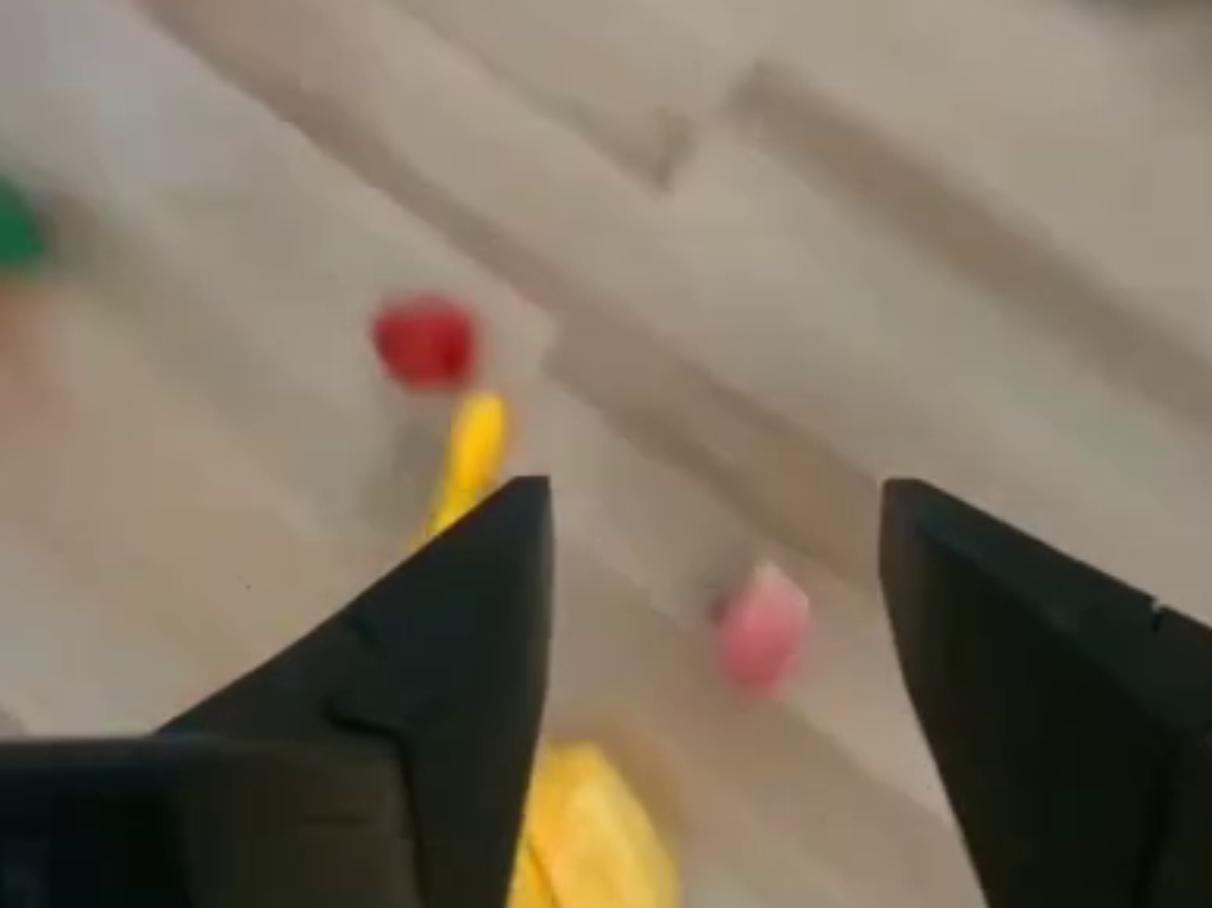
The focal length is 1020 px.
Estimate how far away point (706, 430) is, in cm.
25.7
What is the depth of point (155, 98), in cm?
27.8
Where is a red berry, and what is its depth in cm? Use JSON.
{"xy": [424, 330], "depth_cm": 25.5}
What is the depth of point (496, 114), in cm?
26.6
